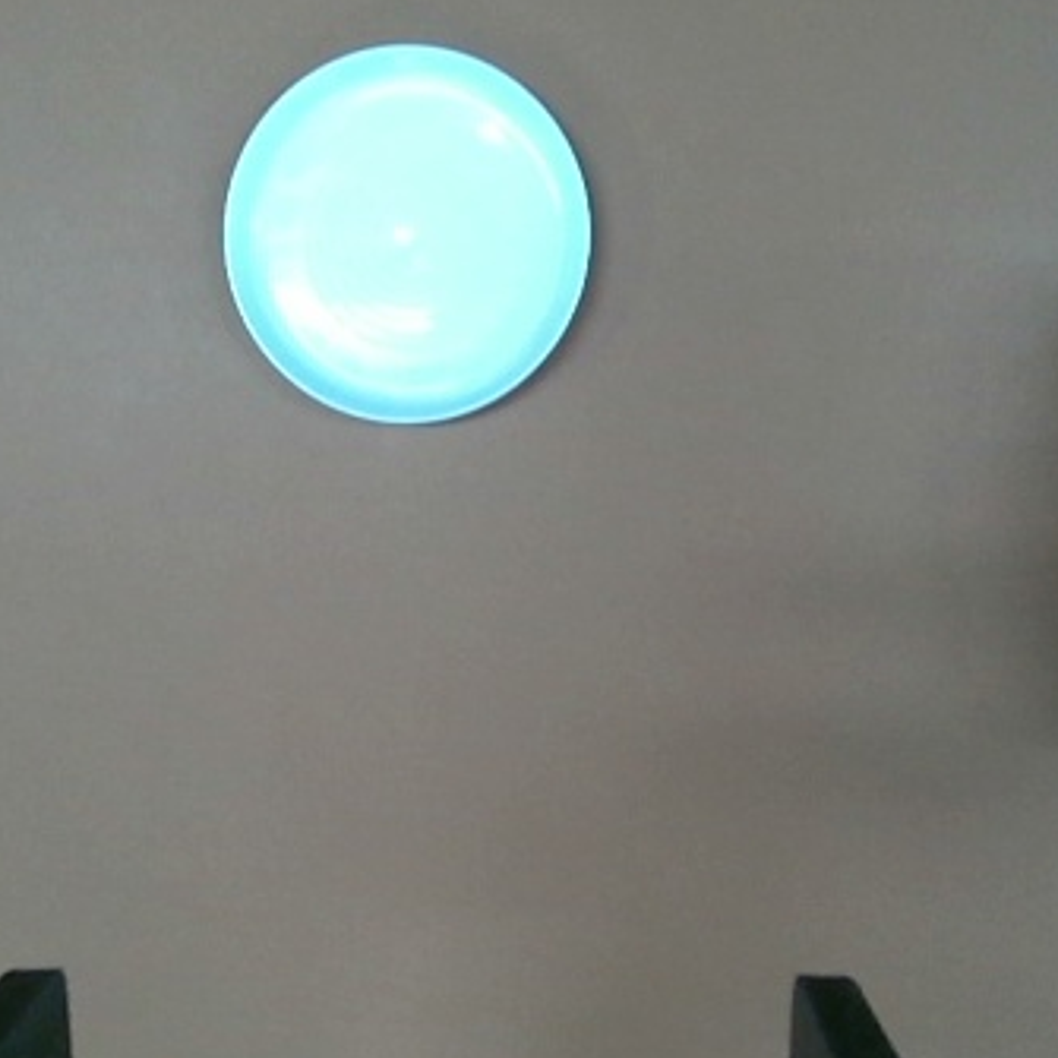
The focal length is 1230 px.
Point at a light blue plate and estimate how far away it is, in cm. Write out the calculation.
Position in the image: (408, 222)
Endpoints: (407, 45), (407, 421)
Span in pixels = 421 - 45 = 376 px
True span ~ 18.5 cm
Depth = focal length * true span / span in pixels = 1230 * 18.5 / 376 = 60.5 cm
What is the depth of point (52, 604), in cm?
66.7
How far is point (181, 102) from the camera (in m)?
0.628
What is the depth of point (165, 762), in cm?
67.6
